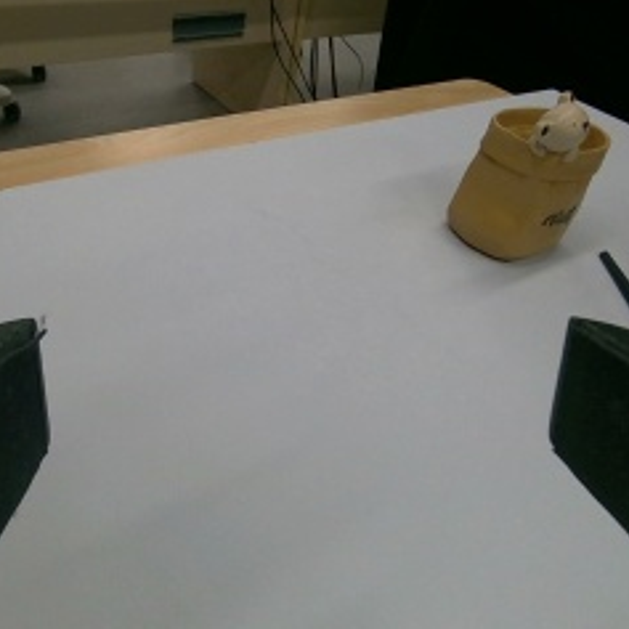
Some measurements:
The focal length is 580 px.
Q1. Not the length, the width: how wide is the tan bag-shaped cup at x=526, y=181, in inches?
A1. about 2.8 inches

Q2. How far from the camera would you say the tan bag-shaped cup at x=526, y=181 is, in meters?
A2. about 0.344 meters

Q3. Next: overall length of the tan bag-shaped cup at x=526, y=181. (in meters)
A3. about 0.103 meters

